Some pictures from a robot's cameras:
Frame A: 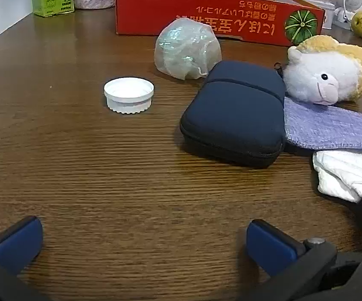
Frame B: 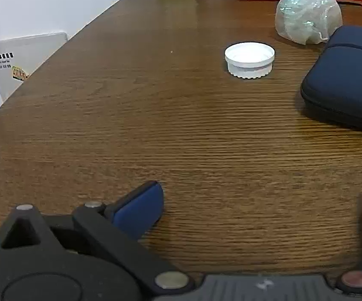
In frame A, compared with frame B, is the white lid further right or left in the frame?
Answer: left
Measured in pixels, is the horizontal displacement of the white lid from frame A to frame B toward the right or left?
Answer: right
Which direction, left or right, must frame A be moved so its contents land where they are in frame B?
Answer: right
